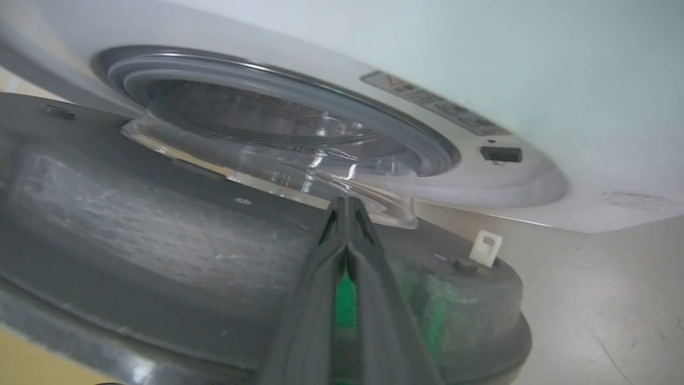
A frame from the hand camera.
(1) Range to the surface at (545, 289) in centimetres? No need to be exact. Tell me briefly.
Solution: Depth: 50 cm.
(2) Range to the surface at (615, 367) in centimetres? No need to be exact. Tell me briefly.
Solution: Depth: 42 cm.
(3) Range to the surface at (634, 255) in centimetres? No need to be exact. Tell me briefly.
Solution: Depth: 43 cm.
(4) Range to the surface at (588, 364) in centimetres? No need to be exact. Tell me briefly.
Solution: Depth: 44 cm.
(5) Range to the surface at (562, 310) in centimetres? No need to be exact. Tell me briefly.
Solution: Depth: 48 cm.
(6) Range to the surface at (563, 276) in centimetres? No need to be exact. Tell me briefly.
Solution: Depth: 48 cm.
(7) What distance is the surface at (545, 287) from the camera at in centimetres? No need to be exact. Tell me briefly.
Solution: 50 cm, roughly.
